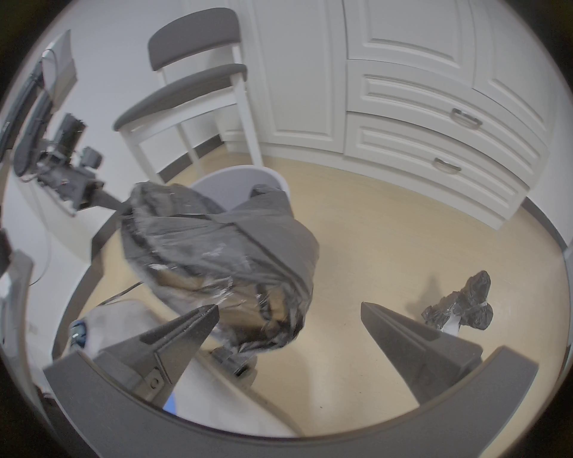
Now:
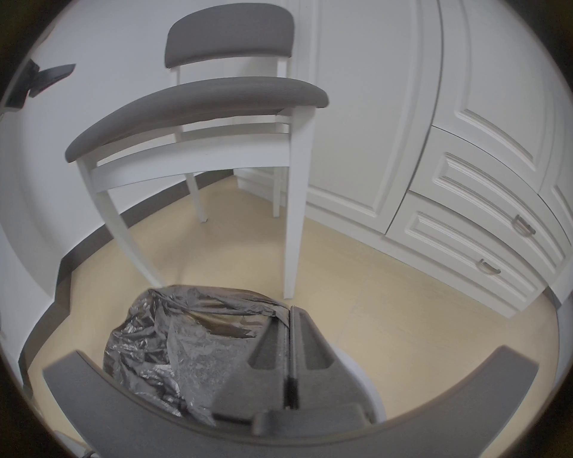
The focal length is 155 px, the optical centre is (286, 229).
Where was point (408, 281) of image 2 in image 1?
[371, 188]
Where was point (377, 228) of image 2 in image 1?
[336, 150]
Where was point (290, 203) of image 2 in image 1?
[242, 123]
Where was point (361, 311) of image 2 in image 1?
[325, 207]
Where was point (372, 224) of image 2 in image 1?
[331, 147]
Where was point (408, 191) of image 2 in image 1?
[347, 112]
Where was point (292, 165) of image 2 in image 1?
[237, 102]
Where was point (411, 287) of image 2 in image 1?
[374, 191]
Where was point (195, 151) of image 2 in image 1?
[191, 107]
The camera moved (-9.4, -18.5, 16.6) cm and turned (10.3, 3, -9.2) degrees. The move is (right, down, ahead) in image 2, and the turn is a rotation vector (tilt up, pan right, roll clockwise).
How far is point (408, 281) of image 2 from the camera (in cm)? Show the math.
In image 1: (371, 188)
Lens distortion: too large to triangulate
Depth by eye: about 43.2 cm
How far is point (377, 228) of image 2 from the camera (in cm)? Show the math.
In image 1: (336, 150)
Lens distortion: too large to triangulate
Depth by eye: about 49.0 cm
